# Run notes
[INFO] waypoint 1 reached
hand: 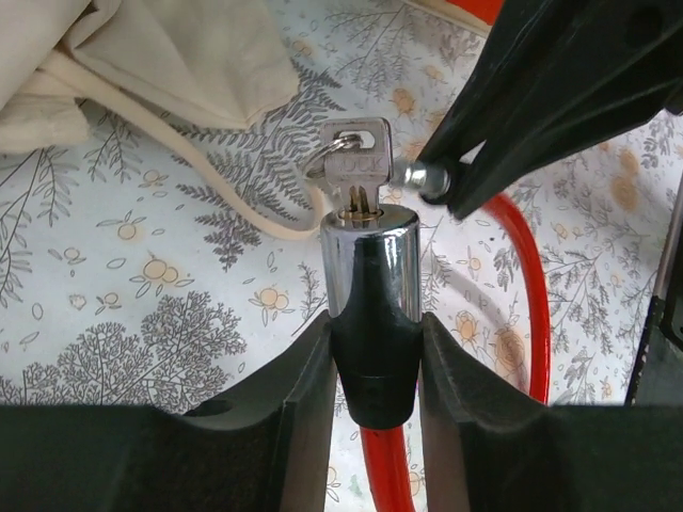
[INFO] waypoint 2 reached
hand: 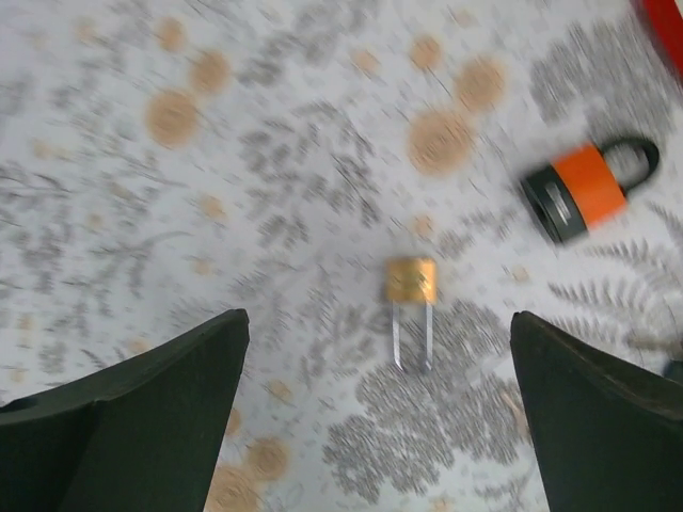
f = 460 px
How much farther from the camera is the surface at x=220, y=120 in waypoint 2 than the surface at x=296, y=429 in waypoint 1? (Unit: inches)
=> 9.7 in
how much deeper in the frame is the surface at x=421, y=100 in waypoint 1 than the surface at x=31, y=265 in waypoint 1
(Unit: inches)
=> About 4.8 in
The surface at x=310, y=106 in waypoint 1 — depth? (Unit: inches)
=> About 12.2 in
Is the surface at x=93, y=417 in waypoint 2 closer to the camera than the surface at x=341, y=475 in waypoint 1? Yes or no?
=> Yes
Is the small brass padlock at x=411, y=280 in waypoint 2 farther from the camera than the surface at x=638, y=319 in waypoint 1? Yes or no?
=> No
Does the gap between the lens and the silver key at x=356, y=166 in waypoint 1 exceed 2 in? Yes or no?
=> Yes
